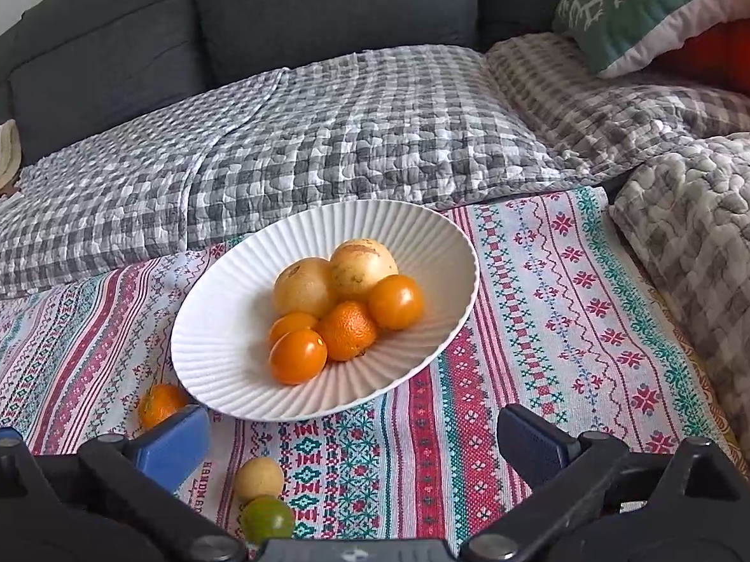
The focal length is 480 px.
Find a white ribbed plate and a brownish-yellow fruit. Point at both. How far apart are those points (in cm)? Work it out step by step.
White ribbed plate: pixel (221, 345), depth ≈ 32.1 cm
Brownish-yellow fruit: pixel (301, 288), depth ≈ 31.4 cm
Difference in the image plane ≈ 7.0 cm
Depth difference = 32.1 − 31.4 = 0.7 cm
Straight-line distance = √(difference in the image plane² + depth difference²) = √(7.0² + 0.7²) = 7.0 cm
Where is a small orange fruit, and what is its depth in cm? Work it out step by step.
Location: (348, 330)
Opposite edges: (336, 305), (358, 355)
Size in pixels = √((358 − 336)² + (355 − 305)²) = 55 px
True size ≈ 3.3 cm
Distance from the camera = focal length × true size ÷ size in pixels = 480 × 3.3 ÷ 55 = 28.8 cm
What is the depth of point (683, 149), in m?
0.296
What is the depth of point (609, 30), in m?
0.375
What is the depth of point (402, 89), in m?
0.570
